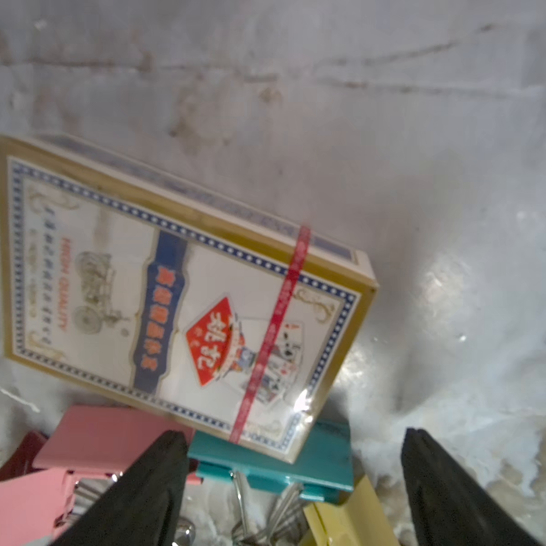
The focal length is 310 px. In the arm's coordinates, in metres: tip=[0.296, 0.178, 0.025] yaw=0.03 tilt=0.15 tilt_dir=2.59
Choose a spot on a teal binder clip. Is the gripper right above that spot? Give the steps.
Teal binder clip: pixel (322, 471)
Where the gripper would land: (298, 446)
Offset right in the picture ~ 0.008 m
Offset up in the picture ~ -0.005 m
Picture right, in the arm's axes = (cos(yaw), sin(yaw)) = (cos(0.03), sin(0.03)) = (1.000, 0.030)
Picture up, in the arm's axes = (-sin(yaw), cos(yaw)) = (-0.030, 1.000)
Move = offset right * picture right + offset up * picture up = 0.008 * (1.000, 0.030) + (-0.005) * (-0.030, 1.000) = (0.008, -0.005) m
Target = tip + move = (0.296, 0.178) + (0.008, -0.005) = (0.304, 0.173) m
Length of the move = sqrt(0.008**2 + (-0.005)**2) = 0.009 m
Lined up (within 0.02 m)? 0.009 < 0.02, so yes
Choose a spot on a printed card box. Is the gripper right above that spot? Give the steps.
Printed card box: pixel (146, 268)
Where the gripper would land: (298, 446)
Offset right in the picture ~ -0.035 m
Offset up in the picture ~ 0.057 m
Picture right, in the arm's axes = (cos(yaw), sin(yaw)) = (cos(0.03), sin(0.03)) = (1.000, 0.030)
Picture up, in the arm's axes = (-sin(yaw), cos(yaw)) = (-0.030, 1.000)
Move = offset right * picture right + offset up * picture up = -0.035 * (1.000, 0.030) + 0.057 * (-0.030, 1.000) = (-0.037, 0.056) m
Target = tip + move = (0.296, 0.178) + (-0.037, 0.056) = (0.259, 0.234) m
Length of the move = sqrt((-0.037)**2 + 0.056**2) = 0.067 m
Lined up (within 0.02 m)? 0.067 >= 0.02, so no
